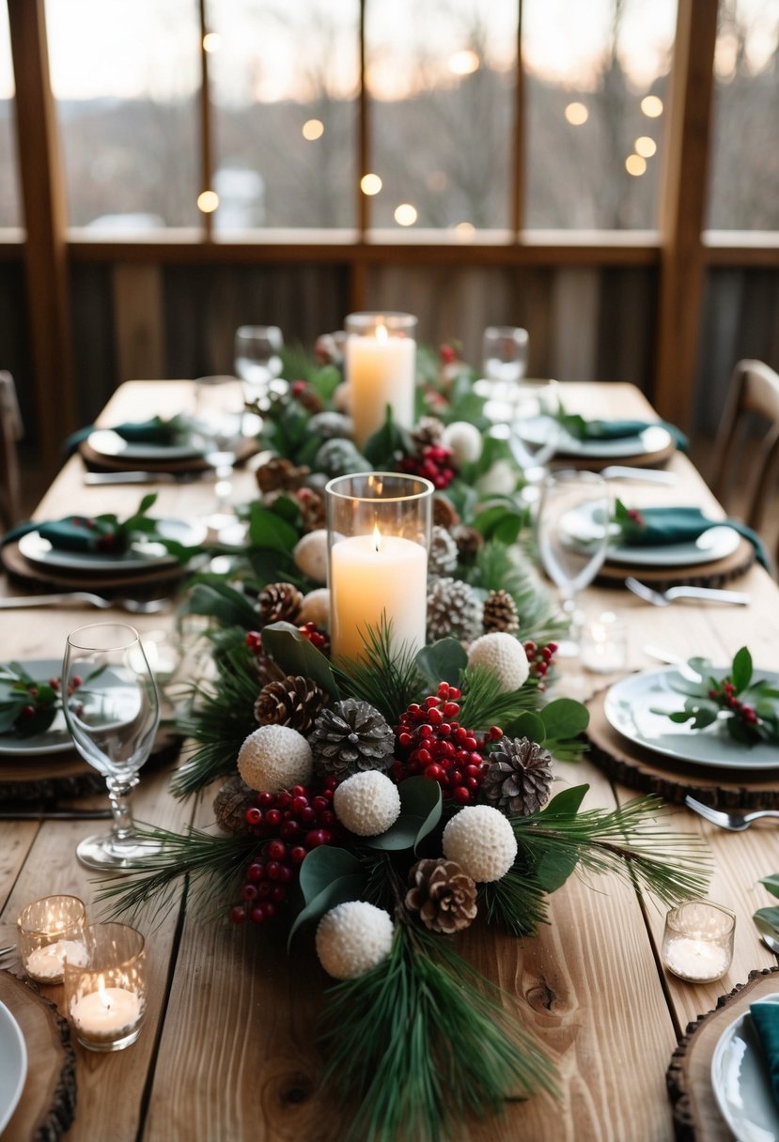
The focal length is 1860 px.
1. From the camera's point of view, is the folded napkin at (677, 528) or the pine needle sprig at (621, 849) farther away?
the folded napkin
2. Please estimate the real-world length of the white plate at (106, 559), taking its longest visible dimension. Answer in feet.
0.8 ft
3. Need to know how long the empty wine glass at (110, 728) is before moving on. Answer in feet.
0.7 ft
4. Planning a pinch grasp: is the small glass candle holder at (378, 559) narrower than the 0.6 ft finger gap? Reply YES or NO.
YES
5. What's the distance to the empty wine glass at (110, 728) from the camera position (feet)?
5.3 ft
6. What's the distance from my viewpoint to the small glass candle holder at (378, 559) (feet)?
5.5 ft
